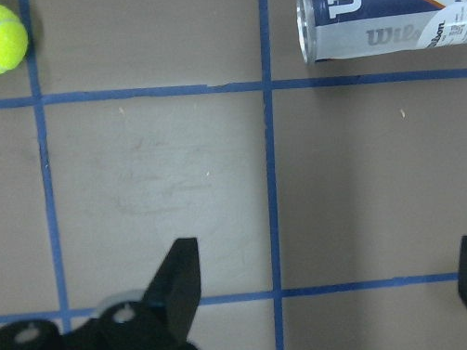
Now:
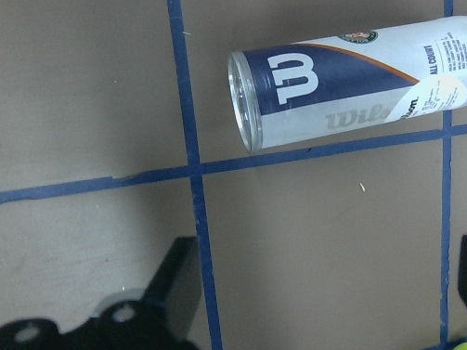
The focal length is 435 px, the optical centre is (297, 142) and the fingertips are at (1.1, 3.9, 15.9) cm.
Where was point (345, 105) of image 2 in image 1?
[382, 23]
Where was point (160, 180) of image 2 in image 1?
[241, 91]
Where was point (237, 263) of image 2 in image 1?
[294, 166]
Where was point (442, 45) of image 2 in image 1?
out of view
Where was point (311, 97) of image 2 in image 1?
[355, 15]
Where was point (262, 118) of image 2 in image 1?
[316, 29]
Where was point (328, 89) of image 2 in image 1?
[369, 9]
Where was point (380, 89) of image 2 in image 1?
[411, 11]
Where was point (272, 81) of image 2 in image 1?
[326, 1]
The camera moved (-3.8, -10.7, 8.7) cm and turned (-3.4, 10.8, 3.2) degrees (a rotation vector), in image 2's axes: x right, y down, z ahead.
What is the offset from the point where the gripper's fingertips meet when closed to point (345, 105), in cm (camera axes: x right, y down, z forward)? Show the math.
In image 1: (382, 23)
Lens distortion: small
Without the rotation = (382, 23) rotated by (3.4, -10.8, -3.2) degrees = (292, -5)
Shift in y = -5 - 105 = -110 px
Pixels from centre = -5 - 142 = -147 px
Depth = (focal length * move down - pixels from centre * move ahead) / shift = (435 * (-10.7) - (-147) * 8.7) / (-110) = (-4654.5 - (-1278.9)) / (-110) = -3375.6 / (-110) = 30.7 cm
Right of the camera = (x - centre x) * depth / focal length = (345 - 297) * 30.7 / 435 = 3.4 cm
Down from the camera = (y - centre y) * depth / focal length = (105 - 142) * 30.7 / 435 = -2.6 cm
Offset = (right, down, depth) - fingertips = (3.4, -2.6, 30.7) - (1.1, 3.9, 15.9) = (2.3, -6.5, 14.8) cm
Between the fingers? no
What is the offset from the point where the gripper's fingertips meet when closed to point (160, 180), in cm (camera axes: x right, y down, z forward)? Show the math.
In image 1: (241, 91)
Lens distortion: small
Without the rotation = (241, 91) rotated by (3.4, -10.8, -3.2) degrees = (150, 67)
Shift in y = 67 - 180 = -113 px
Pixels from centre = 67 - 142 = -75 px
Depth = (focal length * move down - pixels from centre * move ahead) / shift = (435 * (-10.7) - (-75) * 8.7) / (-113) = (-4654.5 - (-652.5)) / (-113) = -4002 / (-113) = 35.4 cm
Right of the camera = (x - centre x) * depth / focal length = (160 - 297) * 35.4 / 435 = -11.1 cm
Down from the camera = (y - centre y) * depth / focal length = (180 - 142) * 35.4 / 435 = 3.1 cm
Offset = (right, down, depth) - fingertips = (-11.1, 3.1, 35.4) - (1.1, 3.9, 15.9) = (-12.2, -0.8, 19.5) cm
Between the fingers? no
